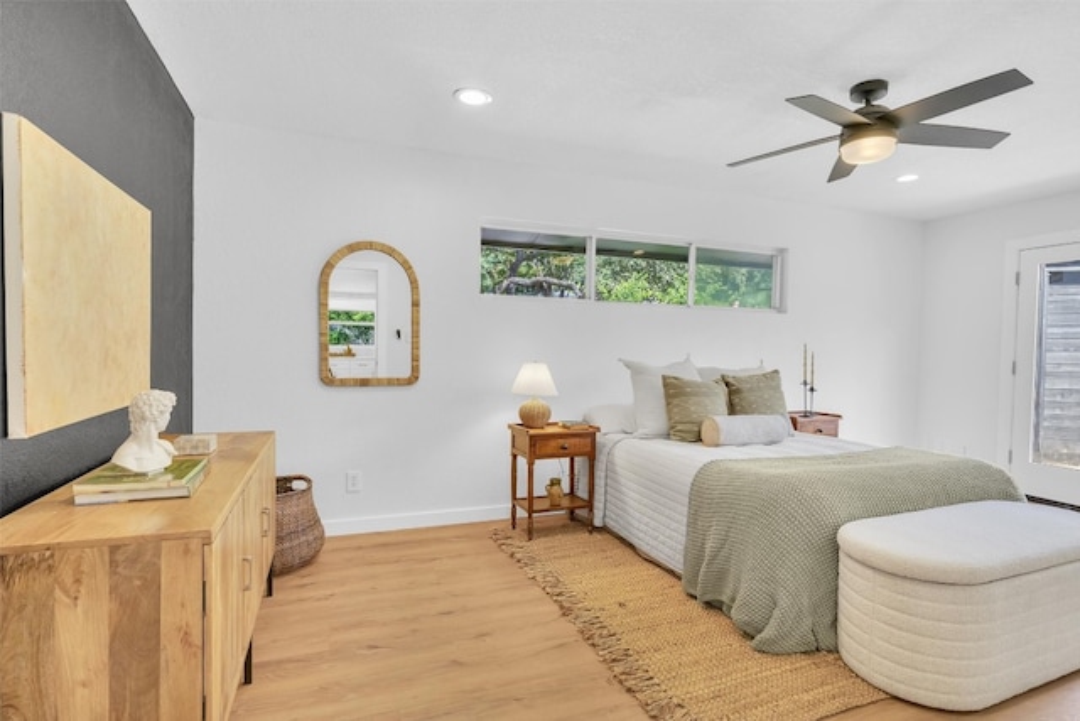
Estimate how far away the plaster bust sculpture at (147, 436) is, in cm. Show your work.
Opposite edges: (145, 389), (145, 474)
Actual span: about 23.1 cm
Apparent span = 474 - 389 = 85 px
Focal length: about 560 px
Depth = focal length * actual span / apparent span = 560 * 23.1 / 85 = 152.2 cm
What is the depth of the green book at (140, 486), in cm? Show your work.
Opposite edges: (72, 486), (204, 475)
Actual span: about 33.9 cm
Apparent span = sqrt((204 - 72)^2 + (486 - 475)^2) = 132 px
Depth = focal length * actual span / apparent span = 560 * 33.9 / 132 = 143.8 cm
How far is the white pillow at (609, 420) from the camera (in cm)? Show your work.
Opposite edges: (583, 418), (635, 418)
Actual span: about 33.9 cm
Apparent span = 635 - 583 = 52 px
Depth = focal length * actual span / apparent span = 560 * 33.9 / 52 = 365.1 cm
